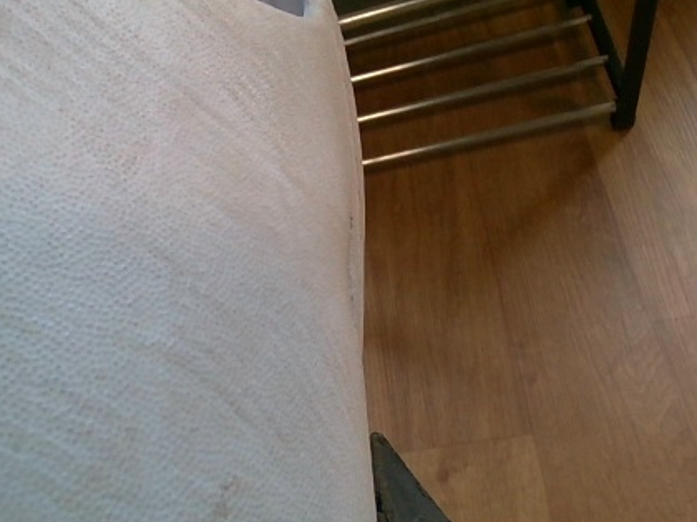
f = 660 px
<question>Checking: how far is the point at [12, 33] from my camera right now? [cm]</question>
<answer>6.4 cm</answer>
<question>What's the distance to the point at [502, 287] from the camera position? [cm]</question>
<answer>57.3 cm</answer>
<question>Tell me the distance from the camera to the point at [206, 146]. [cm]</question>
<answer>7.0 cm</answer>
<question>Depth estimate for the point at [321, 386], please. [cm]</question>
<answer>7.1 cm</answer>
